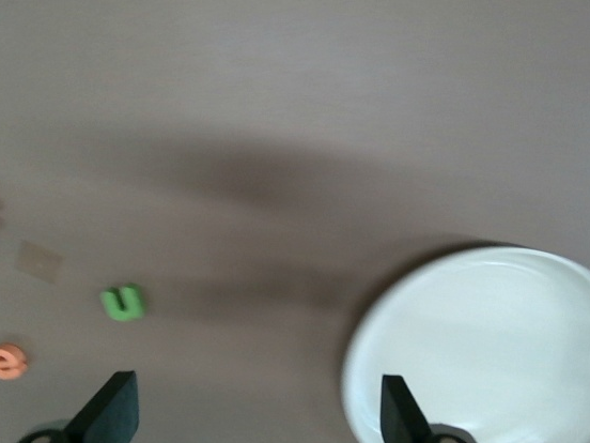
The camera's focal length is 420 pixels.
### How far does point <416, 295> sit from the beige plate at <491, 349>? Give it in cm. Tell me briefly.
Straight-line distance, the beige plate at <491, 349> to point <416, 295>: 7.6 centimeters.

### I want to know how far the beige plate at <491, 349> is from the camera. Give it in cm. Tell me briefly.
The z-distance from the camera to the beige plate at <491, 349> is 30.3 centimeters.

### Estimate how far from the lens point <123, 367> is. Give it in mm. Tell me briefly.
Relative to the camera, point <123, 367> sits at a depth of 307 millimeters.

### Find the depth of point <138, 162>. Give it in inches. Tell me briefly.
Looking through the camera, point <138, 162> is about 10.6 inches away.

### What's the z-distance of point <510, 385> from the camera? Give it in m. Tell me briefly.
The distance between the lens and point <510, 385> is 0.311 meters.

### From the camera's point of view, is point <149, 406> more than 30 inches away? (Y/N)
N

